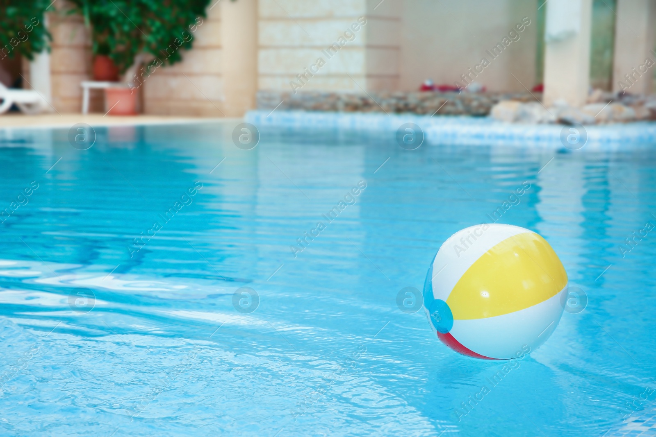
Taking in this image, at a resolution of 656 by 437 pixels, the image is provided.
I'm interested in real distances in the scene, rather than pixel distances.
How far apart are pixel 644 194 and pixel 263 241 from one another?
3.30m

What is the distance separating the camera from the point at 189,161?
329 inches

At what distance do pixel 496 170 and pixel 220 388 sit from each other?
5770 mm

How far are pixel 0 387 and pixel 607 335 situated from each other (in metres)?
2.01

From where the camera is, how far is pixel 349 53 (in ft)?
51.7

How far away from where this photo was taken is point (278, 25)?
16.3m

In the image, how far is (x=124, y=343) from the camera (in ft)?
8.59

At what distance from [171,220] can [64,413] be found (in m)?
2.99

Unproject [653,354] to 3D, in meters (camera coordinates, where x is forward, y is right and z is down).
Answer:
(2.53, 1.08, 0.45)

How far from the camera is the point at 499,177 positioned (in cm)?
693

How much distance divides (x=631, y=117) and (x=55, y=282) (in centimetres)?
1106

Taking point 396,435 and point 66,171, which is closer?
point 396,435

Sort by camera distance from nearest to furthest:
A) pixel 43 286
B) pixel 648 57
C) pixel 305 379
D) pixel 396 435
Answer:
1. pixel 396 435
2. pixel 305 379
3. pixel 43 286
4. pixel 648 57

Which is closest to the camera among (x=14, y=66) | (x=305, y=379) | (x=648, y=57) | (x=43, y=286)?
(x=305, y=379)

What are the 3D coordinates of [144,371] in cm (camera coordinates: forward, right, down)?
(236, -56, 47)

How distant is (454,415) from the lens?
210 centimetres

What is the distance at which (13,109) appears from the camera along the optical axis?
59.2 feet

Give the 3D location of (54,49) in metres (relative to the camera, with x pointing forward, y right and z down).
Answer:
(17.69, -6.33, -3.92)

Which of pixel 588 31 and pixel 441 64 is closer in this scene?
pixel 588 31

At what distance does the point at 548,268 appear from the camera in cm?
242

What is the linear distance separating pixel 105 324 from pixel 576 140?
31.2ft

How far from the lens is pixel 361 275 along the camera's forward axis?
141 inches

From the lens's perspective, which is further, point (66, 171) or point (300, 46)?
point (300, 46)
